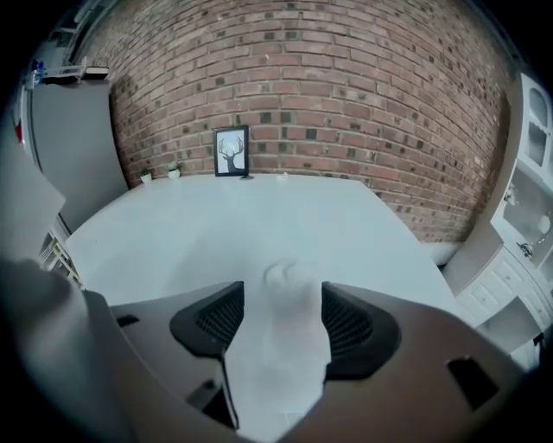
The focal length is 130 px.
What's the 3D distance the spot at (278, 267) to the spot at (234, 216) in cm?
16.3 centimeters
Can you tell me which is farther away, the spot at (250, 207) or the spot at (371, 174)?
It's the spot at (371, 174).
distance the spot at (285, 298) and the spot at (230, 182)
Measure in cm.
My estimate is 43.6 centimeters.
Which one is farther, camera-wise: the spot at (234, 216) or the spot at (246, 147)?
I'd go with the spot at (246, 147).
So how far away from us is the spot at (230, 182) in this picture in cm?
About 45.8 centimeters from the camera.
Estimate the camera's range to the spot at (278, 267). Measure in cm.
The camera is 18.4 centimeters from the spot at (278, 267).
Estimate how far the spot at (371, 174) lies from the spot at (246, 147) in the physical scene. Measure in cm.
Roughly 55.6 centimeters.
Would you say the spot at (285, 298) lies more than 30 centimeters from where the camera is?
No.
